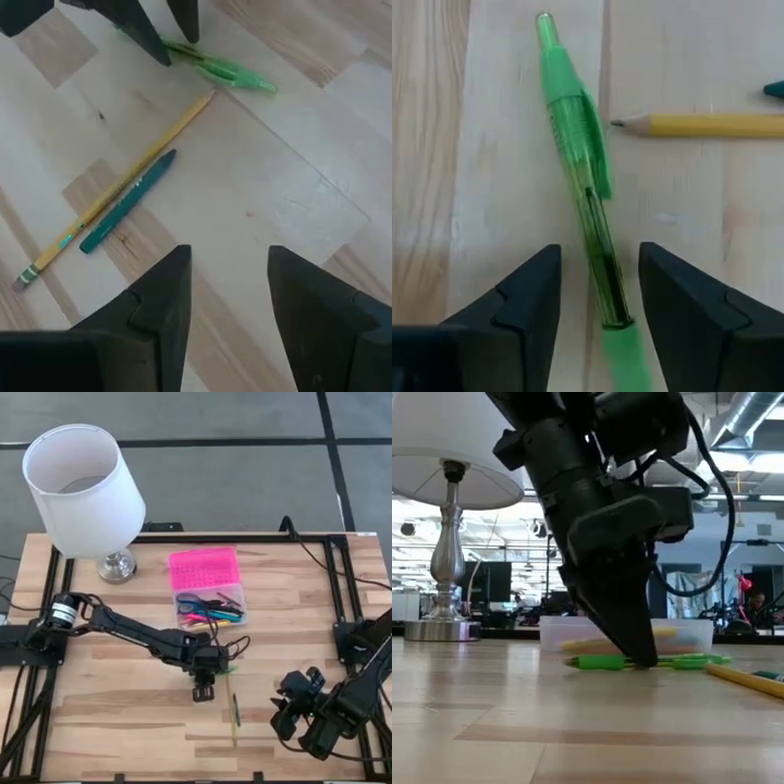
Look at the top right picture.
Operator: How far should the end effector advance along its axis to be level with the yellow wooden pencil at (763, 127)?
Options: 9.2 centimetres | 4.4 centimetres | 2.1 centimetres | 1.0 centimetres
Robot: 2.1 centimetres
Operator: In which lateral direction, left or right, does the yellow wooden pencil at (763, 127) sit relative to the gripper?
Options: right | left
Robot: right
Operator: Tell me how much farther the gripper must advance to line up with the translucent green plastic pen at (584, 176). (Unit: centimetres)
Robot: 0.5 centimetres.
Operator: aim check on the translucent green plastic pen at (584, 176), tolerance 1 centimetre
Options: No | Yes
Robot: No
